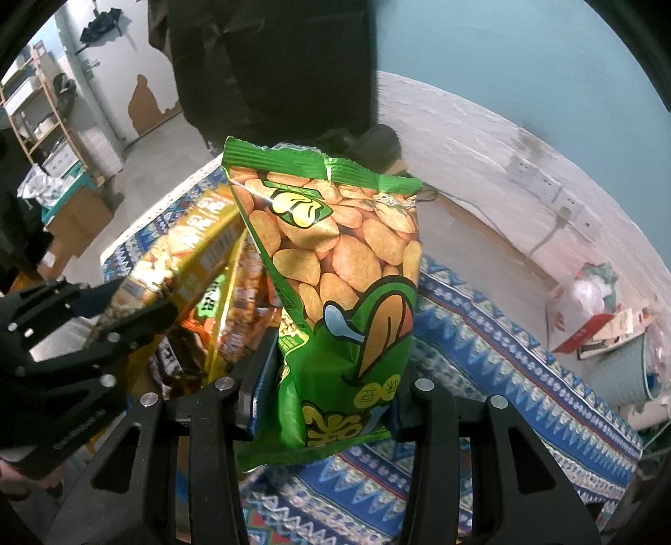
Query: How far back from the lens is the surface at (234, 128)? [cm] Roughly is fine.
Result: 61 cm
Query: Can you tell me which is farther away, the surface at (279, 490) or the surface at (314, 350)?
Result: the surface at (279, 490)
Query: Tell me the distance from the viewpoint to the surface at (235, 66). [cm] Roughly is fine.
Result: 42 cm
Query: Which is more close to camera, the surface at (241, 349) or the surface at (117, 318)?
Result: the surface at (117, 318)
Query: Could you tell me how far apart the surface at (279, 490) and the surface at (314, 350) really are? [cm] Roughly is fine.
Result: 25 cm
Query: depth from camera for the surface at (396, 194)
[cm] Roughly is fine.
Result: 9 cm
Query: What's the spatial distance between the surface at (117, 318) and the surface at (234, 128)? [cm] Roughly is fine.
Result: 66 cm
